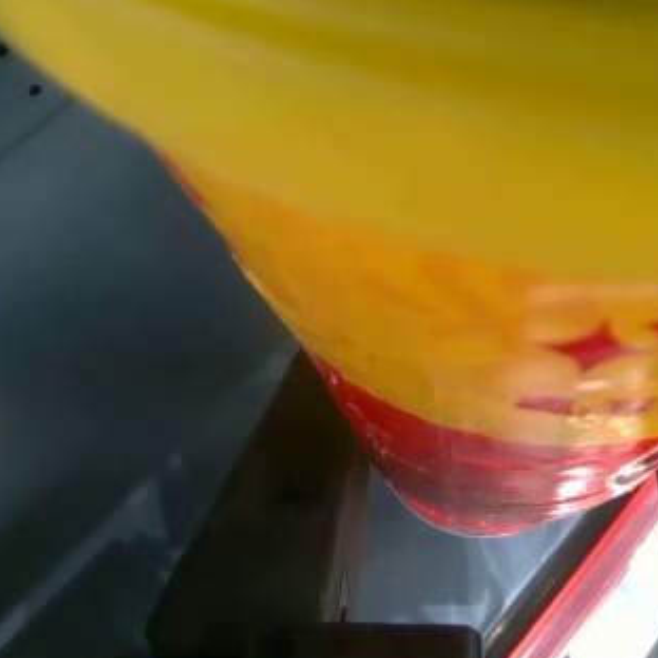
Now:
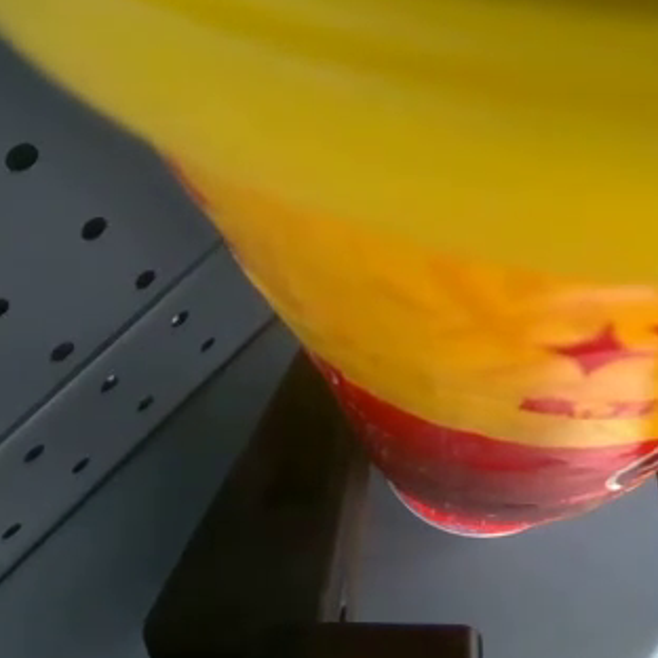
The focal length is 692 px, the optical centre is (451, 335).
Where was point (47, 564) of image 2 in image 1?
[61, 124]
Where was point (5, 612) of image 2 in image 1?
[33, 149]
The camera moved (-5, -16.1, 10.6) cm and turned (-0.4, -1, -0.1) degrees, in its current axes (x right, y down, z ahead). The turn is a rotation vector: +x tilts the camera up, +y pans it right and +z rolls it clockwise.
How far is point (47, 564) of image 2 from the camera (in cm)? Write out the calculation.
Match in image 1: (61, 124)
Lens distortion: small
Without the rotation = (61, 124) rotated by (0.4, 1, 0.1) degrees = (76, 120)
Parallax in y = 120 - 564 = -444 px
Pixels from centre = 120 - 335 = -215 px
Depth = (focal length * move down - pixels from centre * move ahead) / parallax = (692 * (-16.1) - (-215) * 10.6) / (-444) = (-11141.2 - (-2279)) / (-444) = -8862.2 / (-444) = 20.0 cm
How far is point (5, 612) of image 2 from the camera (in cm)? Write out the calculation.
Match in image 1: (33, 149)
Lens distortion: too large to triangulate
Depth ~ 19.2 cm
